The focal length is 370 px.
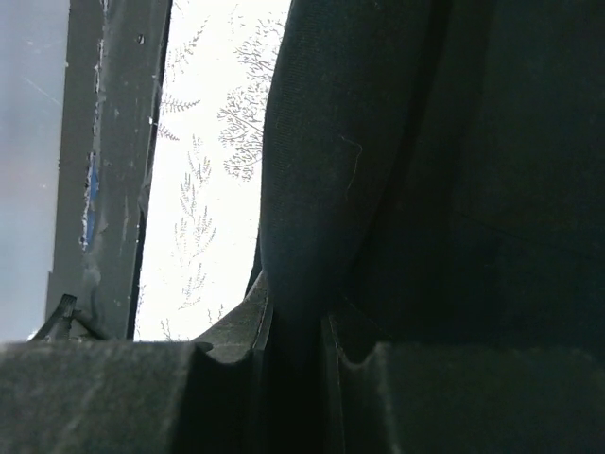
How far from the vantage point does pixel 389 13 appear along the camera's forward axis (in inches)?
4.22

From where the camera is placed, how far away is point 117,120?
10.08 inches

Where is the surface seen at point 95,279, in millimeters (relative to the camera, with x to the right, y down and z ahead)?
(-164, 38, 291)

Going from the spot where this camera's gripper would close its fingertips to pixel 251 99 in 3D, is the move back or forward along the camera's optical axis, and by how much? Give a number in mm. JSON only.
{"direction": "forward", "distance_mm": 34}

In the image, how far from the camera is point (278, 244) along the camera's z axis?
4.22 inches

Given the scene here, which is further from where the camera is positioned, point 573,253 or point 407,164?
point 407,164

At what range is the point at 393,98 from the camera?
0.11 metres

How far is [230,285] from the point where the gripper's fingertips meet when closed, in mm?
66

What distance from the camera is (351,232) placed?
114mm

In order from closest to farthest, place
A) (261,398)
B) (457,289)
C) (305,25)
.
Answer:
(261,398)
(305,25)
(457,289)

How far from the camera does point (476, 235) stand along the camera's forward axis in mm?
127

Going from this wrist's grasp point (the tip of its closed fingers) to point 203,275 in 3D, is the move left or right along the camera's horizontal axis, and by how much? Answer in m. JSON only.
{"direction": "left", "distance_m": 0.056}

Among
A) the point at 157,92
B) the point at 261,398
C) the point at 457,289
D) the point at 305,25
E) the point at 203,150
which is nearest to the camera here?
the point at 261,398

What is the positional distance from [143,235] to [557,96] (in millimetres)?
234

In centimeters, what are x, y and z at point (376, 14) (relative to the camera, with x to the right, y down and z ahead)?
(2.1, -6.2, 10.5)

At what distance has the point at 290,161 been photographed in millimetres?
106

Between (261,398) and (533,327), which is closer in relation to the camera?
(261,398)

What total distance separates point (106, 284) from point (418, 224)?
0.805 feet

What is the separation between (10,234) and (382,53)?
0.44m

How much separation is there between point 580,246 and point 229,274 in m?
0.15

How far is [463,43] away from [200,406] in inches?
5.22

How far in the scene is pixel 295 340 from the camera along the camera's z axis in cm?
10.8

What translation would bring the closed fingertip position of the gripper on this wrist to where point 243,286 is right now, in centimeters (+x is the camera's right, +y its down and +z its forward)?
(-3.0, 1.0, 4.7)

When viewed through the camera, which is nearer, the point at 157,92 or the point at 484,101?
the point at 484,101

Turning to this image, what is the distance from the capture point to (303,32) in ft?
0.34

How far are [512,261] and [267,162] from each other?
0.283ft

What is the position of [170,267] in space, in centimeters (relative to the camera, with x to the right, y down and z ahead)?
(-8.3, 2.3, 23.2)
